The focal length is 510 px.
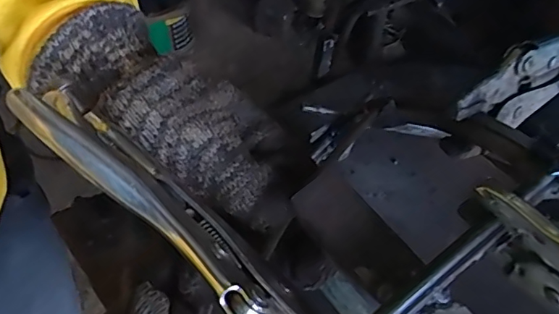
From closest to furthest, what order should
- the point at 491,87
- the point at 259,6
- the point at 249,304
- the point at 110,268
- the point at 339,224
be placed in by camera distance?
1. the point at 249,304
2. the point at 339,224
3. the point at 491,87
4. the point at 110,268
5. the point at 259,6

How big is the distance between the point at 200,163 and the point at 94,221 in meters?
0.122

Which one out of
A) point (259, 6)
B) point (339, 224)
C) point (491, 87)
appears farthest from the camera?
point (259, 6)

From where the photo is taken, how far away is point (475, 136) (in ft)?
0.791

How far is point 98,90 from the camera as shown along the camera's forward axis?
0.804ft

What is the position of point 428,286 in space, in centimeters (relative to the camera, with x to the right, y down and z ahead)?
(5.7, 5.0, 19.5)

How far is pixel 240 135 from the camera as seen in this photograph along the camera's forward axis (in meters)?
0.246

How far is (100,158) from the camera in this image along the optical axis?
0.643 ft

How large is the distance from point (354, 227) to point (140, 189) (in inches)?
3.59

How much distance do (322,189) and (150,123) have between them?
0.274 ft

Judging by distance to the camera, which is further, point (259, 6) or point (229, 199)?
point (259, 6)

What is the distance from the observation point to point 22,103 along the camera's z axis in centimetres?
19.3

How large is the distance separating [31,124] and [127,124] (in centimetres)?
4.5

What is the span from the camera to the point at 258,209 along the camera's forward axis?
0.238 meters

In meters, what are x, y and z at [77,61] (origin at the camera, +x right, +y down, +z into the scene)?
(-0.098, -0.046, 0.249)

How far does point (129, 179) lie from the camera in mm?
198

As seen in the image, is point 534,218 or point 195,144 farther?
point 195,144

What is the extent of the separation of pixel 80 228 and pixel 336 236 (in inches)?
6.94

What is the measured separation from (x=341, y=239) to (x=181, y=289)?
0.080 metres

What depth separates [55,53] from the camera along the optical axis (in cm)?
25.2

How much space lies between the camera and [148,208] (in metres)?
0.198

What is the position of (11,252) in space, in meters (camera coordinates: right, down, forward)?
(-0.221, 0.079, 0.420)
